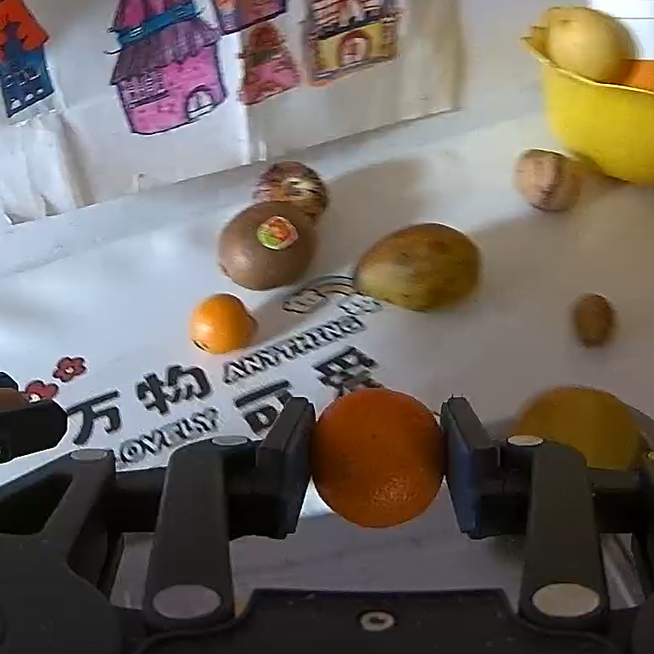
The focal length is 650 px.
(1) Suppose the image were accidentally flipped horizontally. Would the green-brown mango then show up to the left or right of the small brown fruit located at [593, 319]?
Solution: right
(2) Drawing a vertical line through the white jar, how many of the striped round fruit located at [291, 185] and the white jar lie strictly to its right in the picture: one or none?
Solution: none
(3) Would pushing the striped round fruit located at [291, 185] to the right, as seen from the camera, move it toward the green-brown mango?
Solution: yes
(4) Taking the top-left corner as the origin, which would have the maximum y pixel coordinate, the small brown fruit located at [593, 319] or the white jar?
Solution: the small brown fruit
